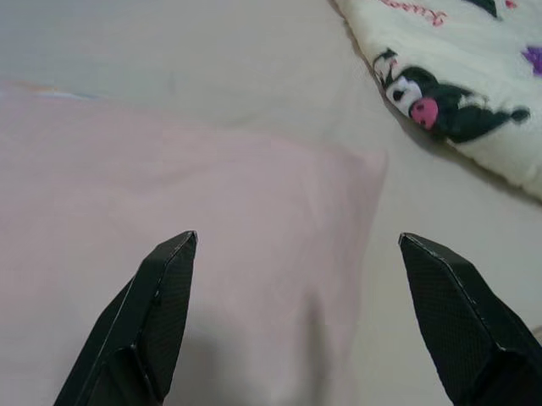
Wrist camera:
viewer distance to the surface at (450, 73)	466 millimeters
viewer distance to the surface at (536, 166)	384 millimeters
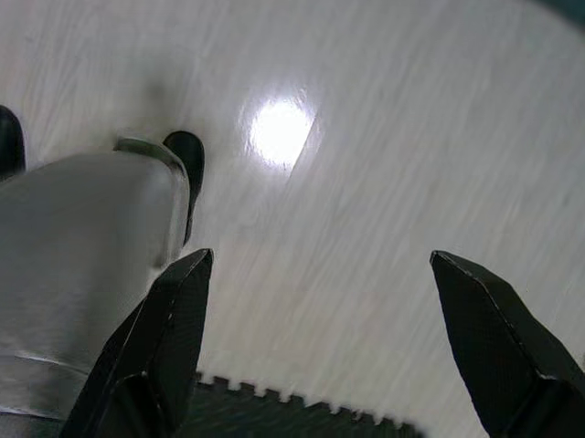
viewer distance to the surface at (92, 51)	526 millimeters
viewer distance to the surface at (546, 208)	675 millimeters
